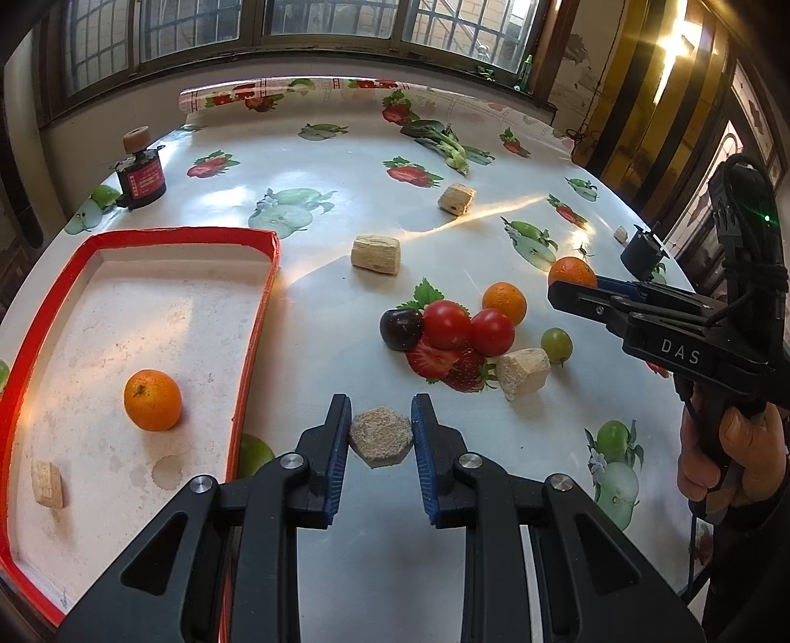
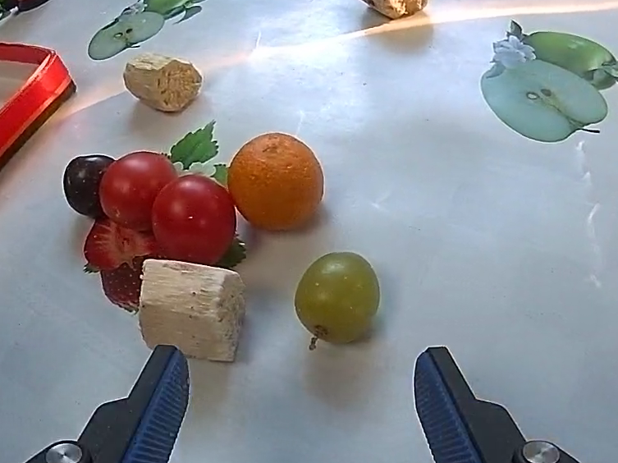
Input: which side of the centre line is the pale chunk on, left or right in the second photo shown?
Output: left
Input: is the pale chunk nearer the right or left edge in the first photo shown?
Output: right
